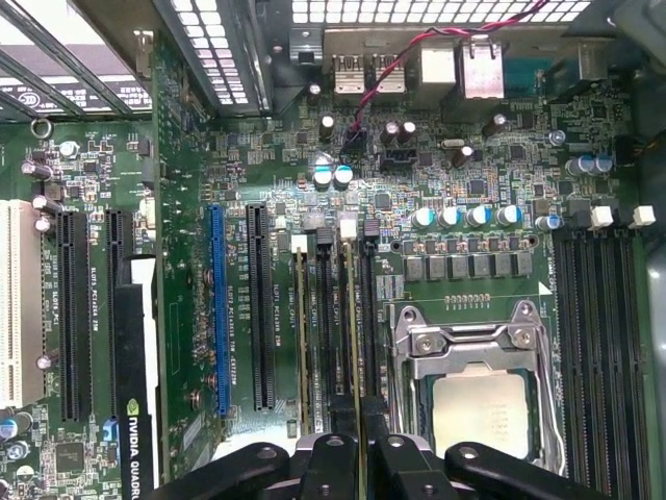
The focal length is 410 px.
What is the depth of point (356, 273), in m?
0.187
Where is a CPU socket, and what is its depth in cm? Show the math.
Position in the image: (475, 401)
Edge pixels: (391, 395), (552, 386)
Size in pixels = √((552 − 391)² + (395 − 386)²) = 161 px
Real size ≈ 7.5 cm
Depth = focal length × real size ÷ size in pixels = 410 × 7.5 ÷ 161 = 19.1 cm
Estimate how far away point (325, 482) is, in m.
0.093
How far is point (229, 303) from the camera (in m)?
0.186
